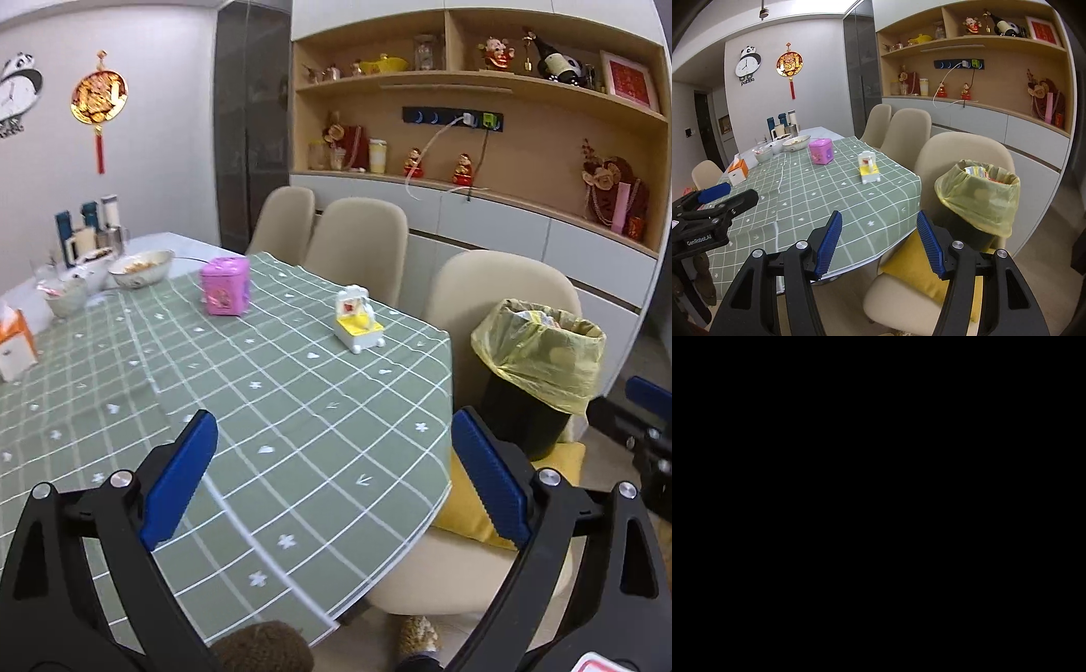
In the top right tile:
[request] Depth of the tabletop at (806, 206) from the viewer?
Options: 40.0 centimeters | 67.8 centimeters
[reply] 40.0 centimeters
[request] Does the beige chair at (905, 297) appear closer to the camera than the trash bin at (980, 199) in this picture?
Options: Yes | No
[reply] No
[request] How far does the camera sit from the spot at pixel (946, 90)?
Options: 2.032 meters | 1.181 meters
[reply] 1.181 meters
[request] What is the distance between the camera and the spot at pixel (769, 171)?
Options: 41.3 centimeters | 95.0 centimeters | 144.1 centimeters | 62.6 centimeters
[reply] 62.6 centimeters
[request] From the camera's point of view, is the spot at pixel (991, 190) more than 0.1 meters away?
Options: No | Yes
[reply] Yes
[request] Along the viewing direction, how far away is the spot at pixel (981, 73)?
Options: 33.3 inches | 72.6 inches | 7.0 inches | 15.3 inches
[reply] 33.3 inches
